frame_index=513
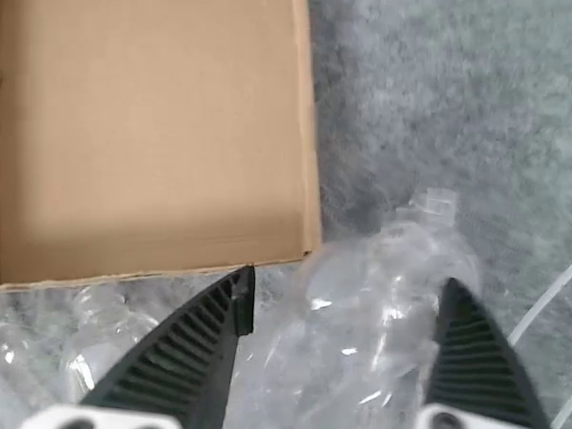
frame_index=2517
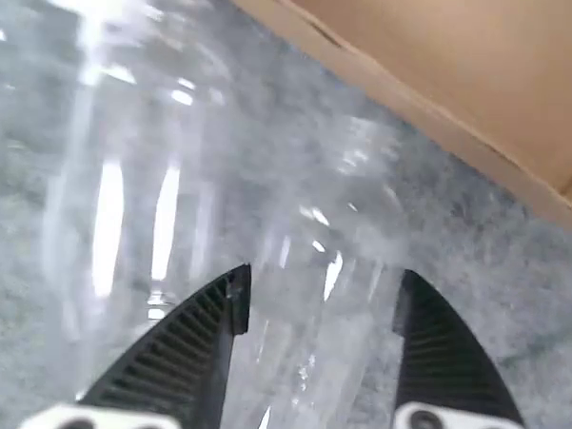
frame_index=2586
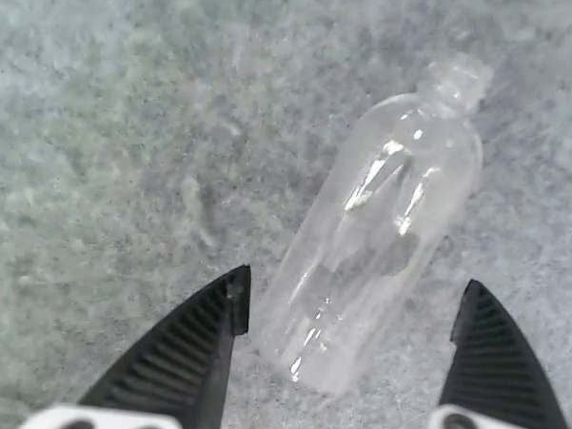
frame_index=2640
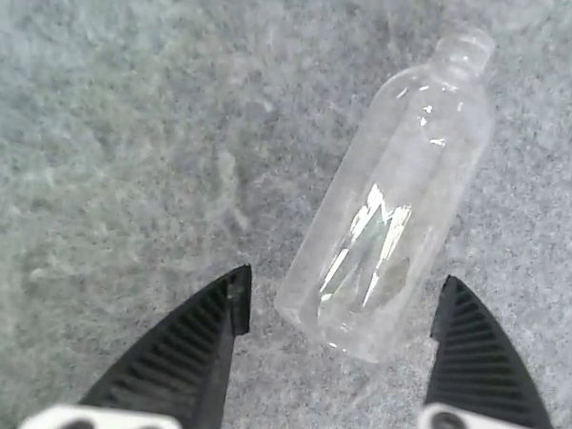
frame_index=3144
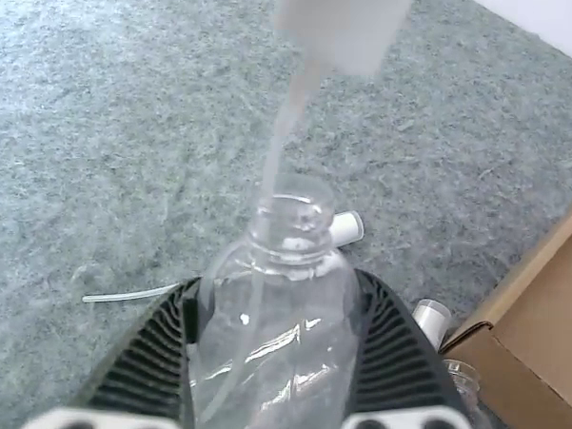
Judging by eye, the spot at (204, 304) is 5 in from the camera.
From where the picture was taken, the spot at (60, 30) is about 13 in away.
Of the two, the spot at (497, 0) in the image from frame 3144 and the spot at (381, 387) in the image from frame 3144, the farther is the spot at (497, 0) in the image from frame 3144.
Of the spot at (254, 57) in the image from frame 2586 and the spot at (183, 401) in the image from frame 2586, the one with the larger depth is the spot at (254, 57) in the image from frame 2586.
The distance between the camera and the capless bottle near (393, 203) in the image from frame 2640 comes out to 7 in.
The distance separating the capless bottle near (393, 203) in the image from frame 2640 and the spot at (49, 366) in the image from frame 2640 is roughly 5 in.
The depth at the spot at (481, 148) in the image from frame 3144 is 12 in.
